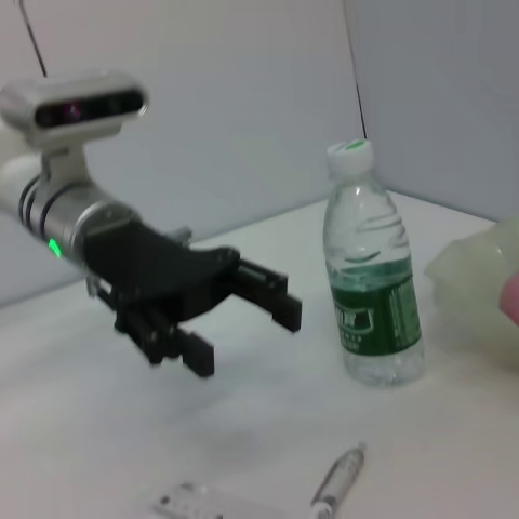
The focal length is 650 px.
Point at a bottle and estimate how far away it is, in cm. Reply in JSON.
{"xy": [366, 237], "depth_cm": 44.6}
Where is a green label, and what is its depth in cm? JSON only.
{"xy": [377, 319], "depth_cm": 46.0}
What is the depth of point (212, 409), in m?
0.516
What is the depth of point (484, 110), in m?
0.693
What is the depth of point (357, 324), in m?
0.468
